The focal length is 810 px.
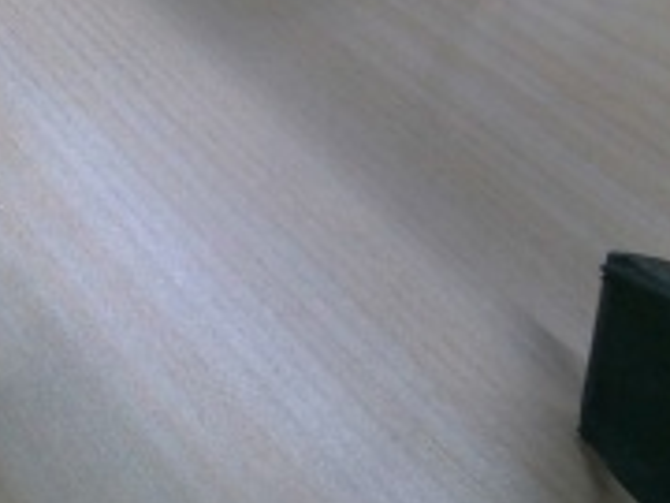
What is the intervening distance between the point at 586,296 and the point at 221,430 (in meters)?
0.053

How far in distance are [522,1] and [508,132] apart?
0.028 m

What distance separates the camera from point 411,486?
102 mm

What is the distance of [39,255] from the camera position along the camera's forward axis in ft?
0.357

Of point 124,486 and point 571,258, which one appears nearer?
point 124,486

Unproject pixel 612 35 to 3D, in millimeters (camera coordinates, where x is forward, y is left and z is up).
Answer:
(143, -45, 36)

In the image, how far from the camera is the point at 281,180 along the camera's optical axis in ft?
0.395

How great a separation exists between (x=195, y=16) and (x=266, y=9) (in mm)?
12

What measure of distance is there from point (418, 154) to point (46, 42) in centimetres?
6.2

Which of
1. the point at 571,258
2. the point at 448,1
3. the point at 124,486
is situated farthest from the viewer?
the point at 448,1

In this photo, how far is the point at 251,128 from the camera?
12.4cm

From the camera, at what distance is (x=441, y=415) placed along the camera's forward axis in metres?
0.106

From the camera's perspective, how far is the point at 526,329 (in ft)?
0.374

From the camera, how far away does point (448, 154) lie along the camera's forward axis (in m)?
0.127

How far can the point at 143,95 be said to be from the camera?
0.125 m

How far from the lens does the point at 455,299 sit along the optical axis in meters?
0.115

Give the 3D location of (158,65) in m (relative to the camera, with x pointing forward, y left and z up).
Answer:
(0.128, 0.029, 0.030)

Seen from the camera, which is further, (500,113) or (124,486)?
(500,113)

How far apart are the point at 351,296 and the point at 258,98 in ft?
0.119

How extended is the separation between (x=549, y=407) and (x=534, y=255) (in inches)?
0.88

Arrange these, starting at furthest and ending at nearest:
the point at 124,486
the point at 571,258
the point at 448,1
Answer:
1. the point at 448,1
2. the point at 571,258
3. the point at 124,486

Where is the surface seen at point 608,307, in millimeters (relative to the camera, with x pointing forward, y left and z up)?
(88, -27, -6)

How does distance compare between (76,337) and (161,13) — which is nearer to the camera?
(76,337)
